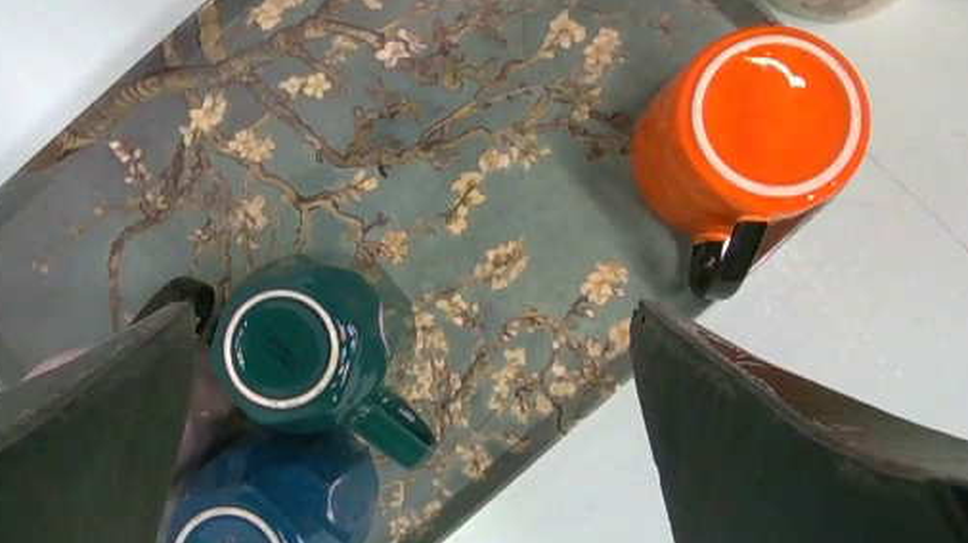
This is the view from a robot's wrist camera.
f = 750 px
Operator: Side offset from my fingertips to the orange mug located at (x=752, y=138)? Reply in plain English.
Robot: Looks like 14.3 cm right.
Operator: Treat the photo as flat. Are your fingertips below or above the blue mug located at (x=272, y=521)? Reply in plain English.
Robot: The fingertips appear above the blue mug located at (x=272, y=521) in the photo.
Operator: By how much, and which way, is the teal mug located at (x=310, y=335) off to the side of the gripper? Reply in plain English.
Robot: 4.2 cm left, approximately.
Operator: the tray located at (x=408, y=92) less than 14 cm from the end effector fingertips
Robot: nope
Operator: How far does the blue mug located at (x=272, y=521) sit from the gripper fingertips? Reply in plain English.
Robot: Something like 18.1 cm.
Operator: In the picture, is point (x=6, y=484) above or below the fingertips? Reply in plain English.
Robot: Point (x=6, y=484) appears below the fingertips in the picture.
